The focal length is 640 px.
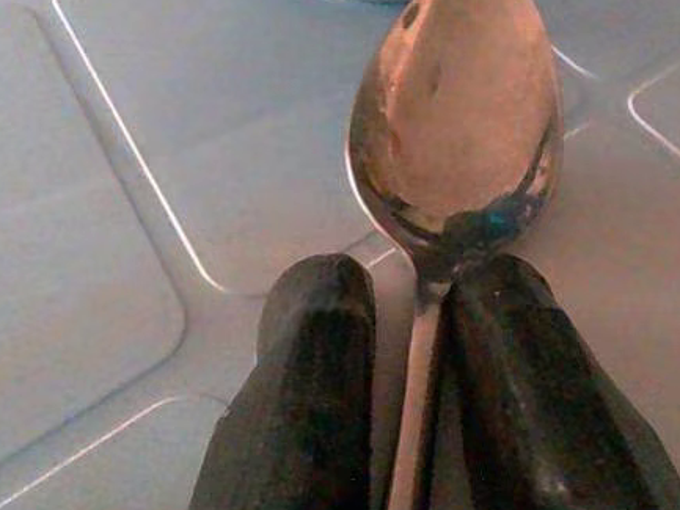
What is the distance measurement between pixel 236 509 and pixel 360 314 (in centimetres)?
3.2

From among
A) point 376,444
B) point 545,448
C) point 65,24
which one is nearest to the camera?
point 545,448

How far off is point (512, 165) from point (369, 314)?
50mm

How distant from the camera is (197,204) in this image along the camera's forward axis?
0.375ft

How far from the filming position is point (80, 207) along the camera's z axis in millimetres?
113

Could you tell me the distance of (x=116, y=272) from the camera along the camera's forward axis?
106 millimetres

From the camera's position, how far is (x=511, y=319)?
2.96 inches

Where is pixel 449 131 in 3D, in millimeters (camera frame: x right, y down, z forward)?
(20, -23, 116)

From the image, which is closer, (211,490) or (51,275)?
(211,490)

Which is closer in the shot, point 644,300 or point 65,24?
point 644,300

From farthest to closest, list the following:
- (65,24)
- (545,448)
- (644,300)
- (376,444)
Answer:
(65,24)
(644,300)
(376,444)
(545,448)

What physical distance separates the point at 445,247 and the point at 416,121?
2.4cm

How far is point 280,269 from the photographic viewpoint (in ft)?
0.35

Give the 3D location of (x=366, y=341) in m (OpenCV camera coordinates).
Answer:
(0.003, 0.011, 0.079)

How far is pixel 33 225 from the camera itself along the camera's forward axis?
11.0cm

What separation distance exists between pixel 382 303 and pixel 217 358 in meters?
0.03

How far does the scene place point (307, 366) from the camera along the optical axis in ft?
0.24

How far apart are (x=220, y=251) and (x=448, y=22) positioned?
0.198ft

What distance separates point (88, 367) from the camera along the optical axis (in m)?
0.10

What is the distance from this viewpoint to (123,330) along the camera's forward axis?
0.329 ft

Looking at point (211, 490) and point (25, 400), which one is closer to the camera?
point (211, 490)

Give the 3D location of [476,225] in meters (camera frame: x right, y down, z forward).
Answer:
(0.025, -0.005, 0.113)
